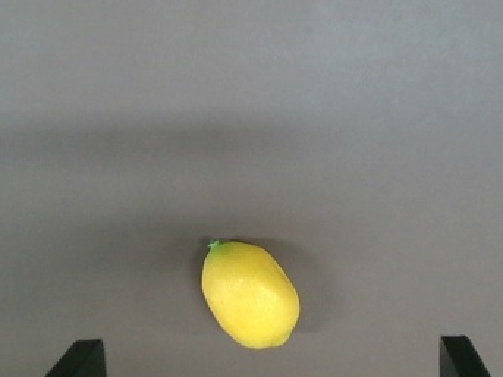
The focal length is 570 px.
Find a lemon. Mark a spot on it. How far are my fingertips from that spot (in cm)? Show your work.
Where the fingertips would meet: at (274, 345), depth ≈ 16.4 cm
Lemon: at (251, 297), depth ≈ 41.1 cm
Forward = object depth − fingertip depth = 41.1 − 16.4 = 24.7 cm
Right of the fingertips ≈ -3.3 cm
Down from the fingertips ≈ 5.5 cm
Straight-line distance = √(forward² + right² + down²) = √(24.7² + (-3.3)² + 5.5²) = 25.5 cm
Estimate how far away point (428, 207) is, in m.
0.46
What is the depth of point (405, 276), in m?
0.47
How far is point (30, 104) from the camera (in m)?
0.45
